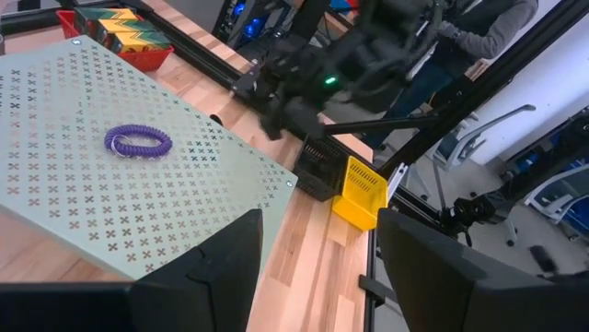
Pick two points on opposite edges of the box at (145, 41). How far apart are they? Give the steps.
Physical size ≈ 9.9 cm
Edge pixels: (113, 43), (169, 41)
Size in pixels = √((169 − 113)² + (43 − 41)²) = 56 px
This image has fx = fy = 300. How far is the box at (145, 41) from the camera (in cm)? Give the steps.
Depth = focal length × physical size / size in pixels = 300 × 9.9 / 56 = 53.0 cm
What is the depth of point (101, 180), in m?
0.258
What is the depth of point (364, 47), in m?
0.359
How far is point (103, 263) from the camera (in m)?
0.220
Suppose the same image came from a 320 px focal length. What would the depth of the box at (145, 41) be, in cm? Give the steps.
Depth = focal length × physical size / size in pixels = 320 × 9.9 / 56 = 56.6 cm
